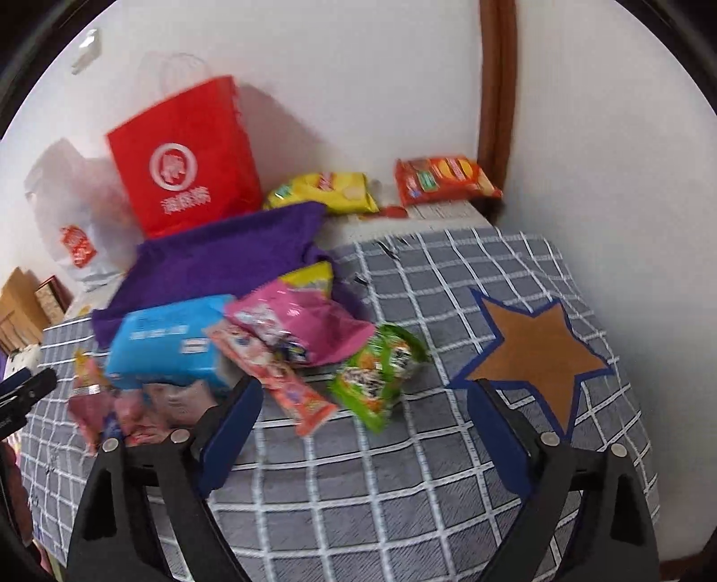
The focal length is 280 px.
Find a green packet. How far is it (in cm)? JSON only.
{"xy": [367, 384], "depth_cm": 19.6}
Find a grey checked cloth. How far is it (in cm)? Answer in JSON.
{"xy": [409, 502], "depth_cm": 15.4}
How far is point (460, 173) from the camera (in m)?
0.455
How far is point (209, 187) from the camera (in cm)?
36.0
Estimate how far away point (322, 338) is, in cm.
23.0
